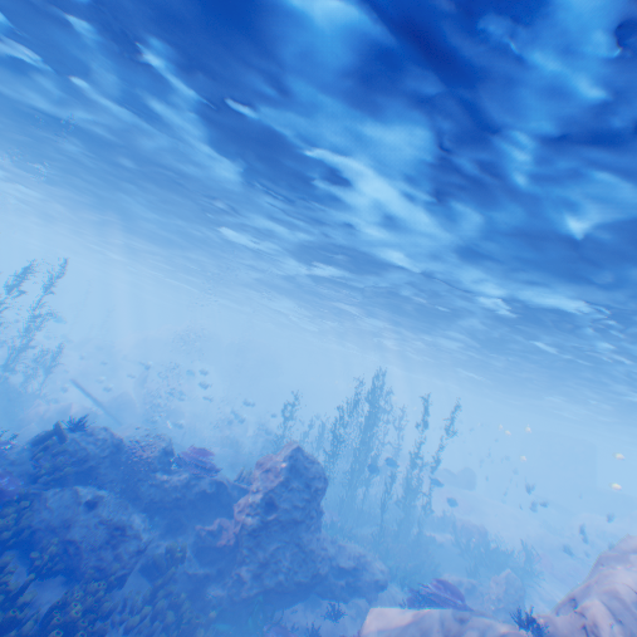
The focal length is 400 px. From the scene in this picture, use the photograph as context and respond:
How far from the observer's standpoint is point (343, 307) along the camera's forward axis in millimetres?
30197

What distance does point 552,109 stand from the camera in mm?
7112

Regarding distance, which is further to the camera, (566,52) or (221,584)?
(221,584)

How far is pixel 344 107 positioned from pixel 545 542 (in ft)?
106

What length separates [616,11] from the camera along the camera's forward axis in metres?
5.19

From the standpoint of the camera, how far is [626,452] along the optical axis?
201ft

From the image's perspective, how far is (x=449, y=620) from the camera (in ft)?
25.8

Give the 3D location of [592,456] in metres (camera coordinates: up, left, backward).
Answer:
(-15.83, -31.61, -44.92)

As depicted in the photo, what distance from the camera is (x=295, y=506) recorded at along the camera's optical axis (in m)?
11.5

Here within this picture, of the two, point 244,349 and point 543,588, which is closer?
point 543,588

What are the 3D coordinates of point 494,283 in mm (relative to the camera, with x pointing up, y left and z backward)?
(1466, -7231, -15908)

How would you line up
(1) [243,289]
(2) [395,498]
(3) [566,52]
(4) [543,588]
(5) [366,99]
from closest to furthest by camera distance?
(3) [566,52] < (5) [366,99] < (4) [543,588] < (2) [395,498] < (1) [243,289]

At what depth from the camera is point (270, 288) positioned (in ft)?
108

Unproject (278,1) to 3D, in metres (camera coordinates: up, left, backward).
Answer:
(5.81, 0.72, -7.14)

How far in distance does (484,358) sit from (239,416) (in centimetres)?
1869

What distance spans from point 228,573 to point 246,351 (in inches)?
1626

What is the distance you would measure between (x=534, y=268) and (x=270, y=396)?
4128 cm

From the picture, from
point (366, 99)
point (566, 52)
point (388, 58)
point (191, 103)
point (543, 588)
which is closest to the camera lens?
point (566, 52)

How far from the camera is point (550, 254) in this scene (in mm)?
12145

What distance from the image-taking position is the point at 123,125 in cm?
1419

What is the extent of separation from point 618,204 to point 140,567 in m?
14.7

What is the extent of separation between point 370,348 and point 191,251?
24.3m

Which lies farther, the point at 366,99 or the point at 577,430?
the point at 577,430
